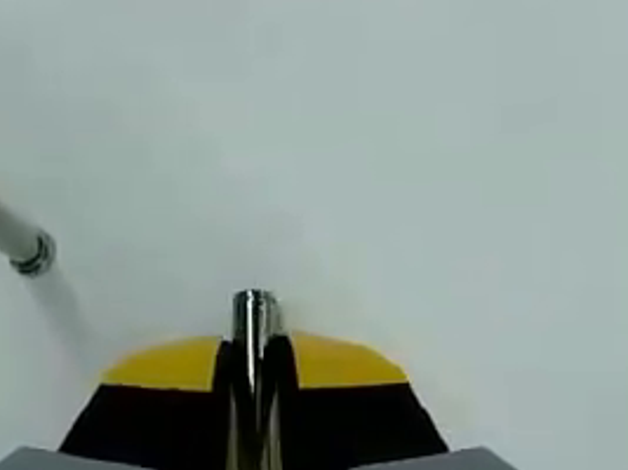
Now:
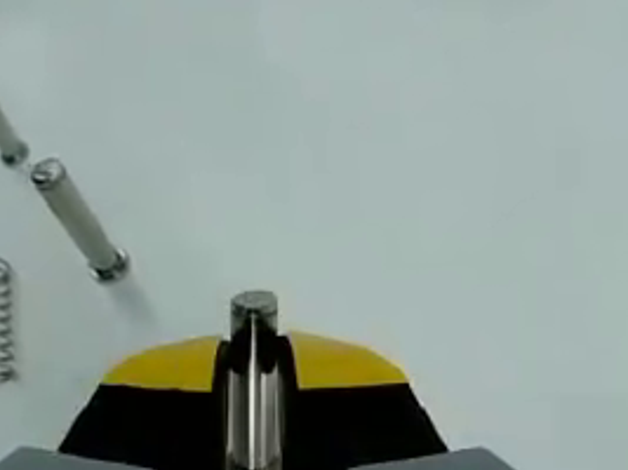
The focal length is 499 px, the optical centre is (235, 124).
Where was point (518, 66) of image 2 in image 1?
[539, 7]
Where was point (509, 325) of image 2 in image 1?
[508, 360]
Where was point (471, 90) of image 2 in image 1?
[482, 33]
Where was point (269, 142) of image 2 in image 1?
[225, 93]
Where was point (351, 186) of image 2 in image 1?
[324, 159]
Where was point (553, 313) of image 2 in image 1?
[563, 346]
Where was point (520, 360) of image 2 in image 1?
[516, 407]
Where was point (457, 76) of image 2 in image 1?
[465, 13]
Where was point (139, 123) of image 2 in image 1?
[77, 66]
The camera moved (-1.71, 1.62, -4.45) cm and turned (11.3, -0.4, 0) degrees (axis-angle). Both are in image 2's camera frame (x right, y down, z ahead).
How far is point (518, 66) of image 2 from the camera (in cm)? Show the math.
In image 1: (539, 7)
Lens distortion: too large to triangulate
Estimated depth ≈ 22.7 cm
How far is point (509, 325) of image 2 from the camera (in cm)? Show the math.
In image 1: (508, 360)
Lens distortion: too large to triangulate
Estimated depth ≈ 13.7 cm
